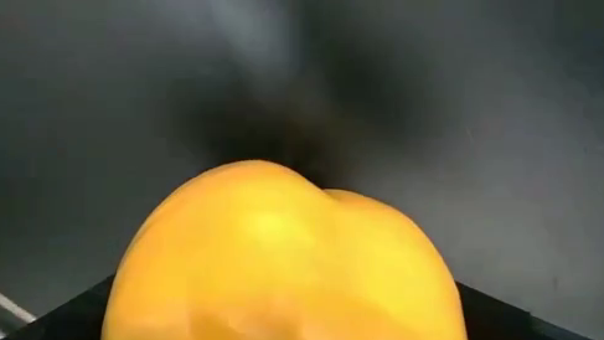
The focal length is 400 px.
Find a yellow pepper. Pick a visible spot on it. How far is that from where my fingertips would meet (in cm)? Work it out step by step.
Where the fingertips would meet: at (282, 287), depth ≈ 10.9 cm
Yellow pepper: at (285, 333), depth ≈ 6.4 cm
Ahead = object depth - fingertip depth = 6.4 - 10.9 = -4.5 cm
Right of the fingertips ≈ -0.4 cm
Down from the fingertips ≈ 0.0 cm
Distance = √(ahead² + right² + down²) = √((-4.5)² + (-0.4)² + 0.0²) = 4.5 cm
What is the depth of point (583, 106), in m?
0.125
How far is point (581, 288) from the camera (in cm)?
15.0
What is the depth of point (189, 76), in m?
0.143
